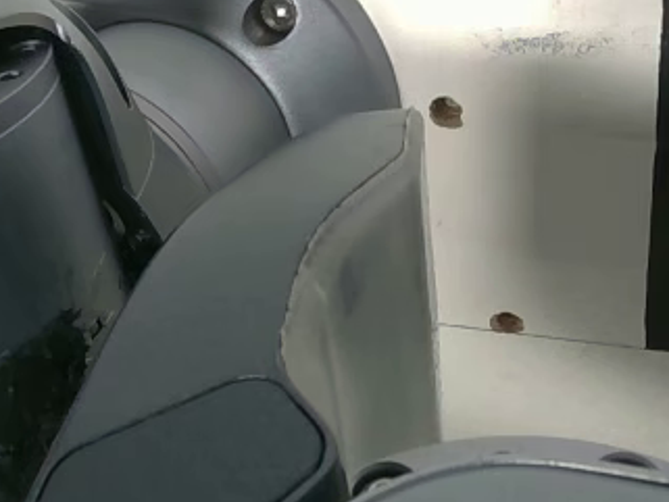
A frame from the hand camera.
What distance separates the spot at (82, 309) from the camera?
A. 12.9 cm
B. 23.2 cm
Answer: A.
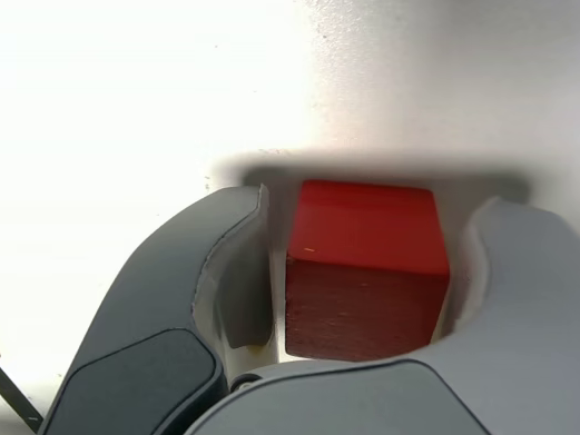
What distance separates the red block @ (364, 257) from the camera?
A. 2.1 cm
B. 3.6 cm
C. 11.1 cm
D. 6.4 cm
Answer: C.
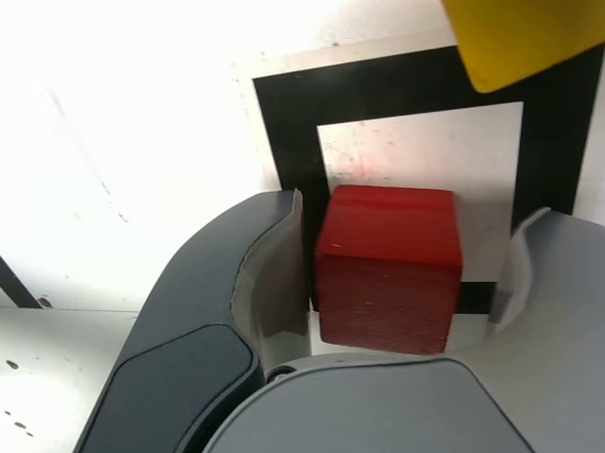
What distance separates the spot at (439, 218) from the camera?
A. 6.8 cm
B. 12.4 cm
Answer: B.
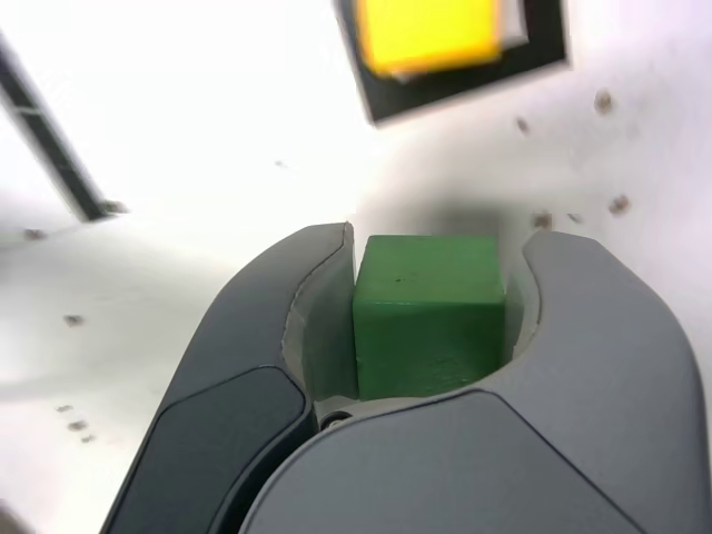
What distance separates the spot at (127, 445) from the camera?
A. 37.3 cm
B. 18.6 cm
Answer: A.
